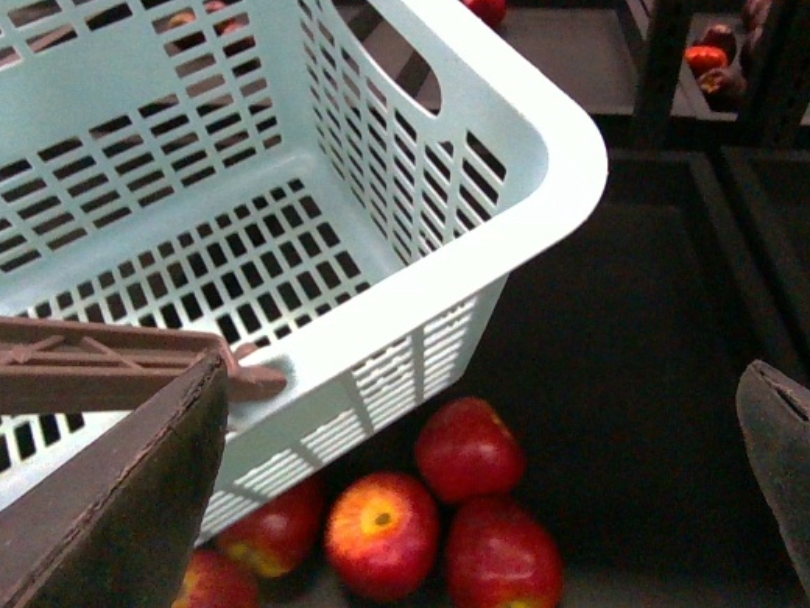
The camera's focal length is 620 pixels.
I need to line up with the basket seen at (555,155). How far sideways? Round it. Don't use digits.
three centimetres to the right
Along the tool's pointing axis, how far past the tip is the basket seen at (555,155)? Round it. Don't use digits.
ten centimetres
